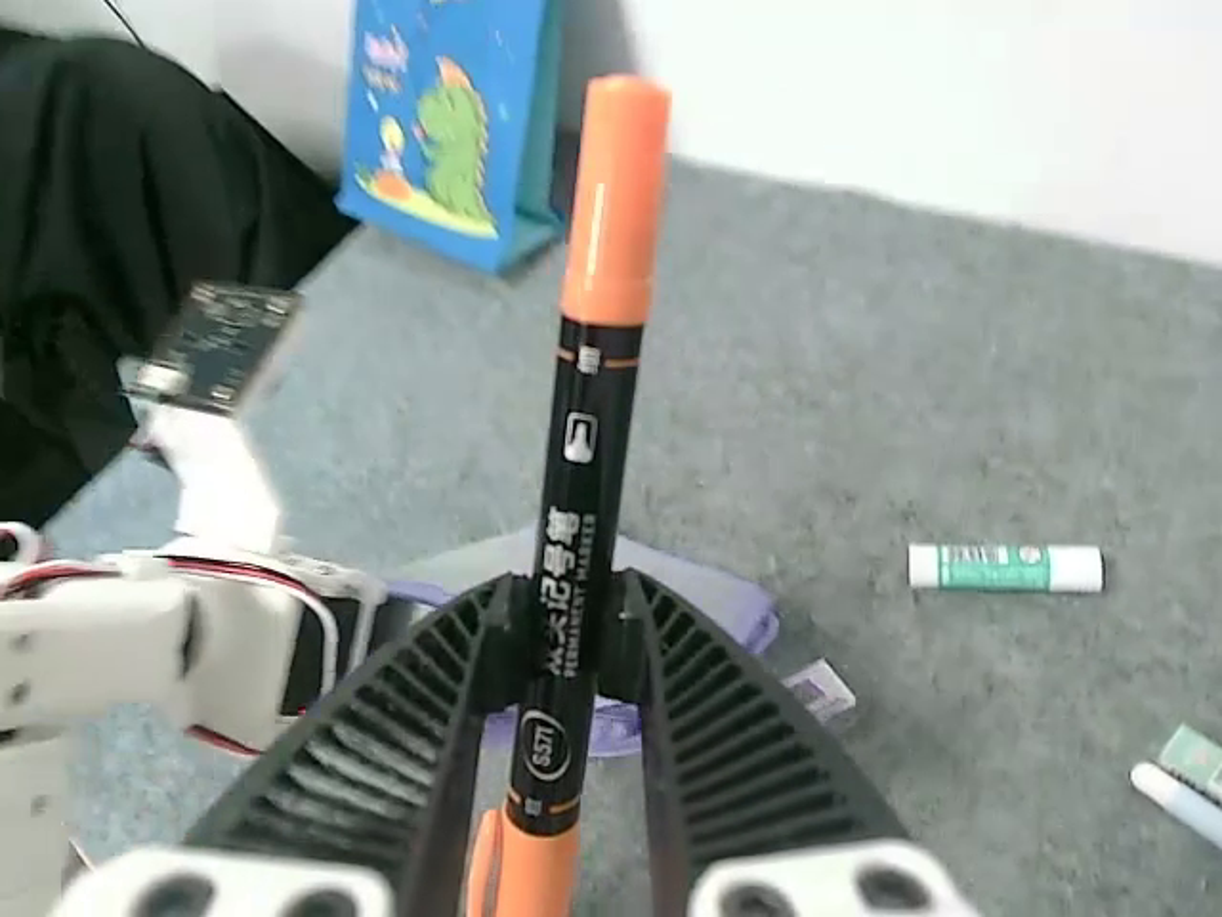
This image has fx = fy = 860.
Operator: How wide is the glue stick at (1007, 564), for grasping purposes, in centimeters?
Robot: 2.3
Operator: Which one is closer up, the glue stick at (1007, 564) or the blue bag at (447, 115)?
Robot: glue stick
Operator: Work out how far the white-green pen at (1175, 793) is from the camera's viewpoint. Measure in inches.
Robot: 13.3
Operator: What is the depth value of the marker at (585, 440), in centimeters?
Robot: 12.4
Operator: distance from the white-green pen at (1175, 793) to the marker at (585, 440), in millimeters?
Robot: 335
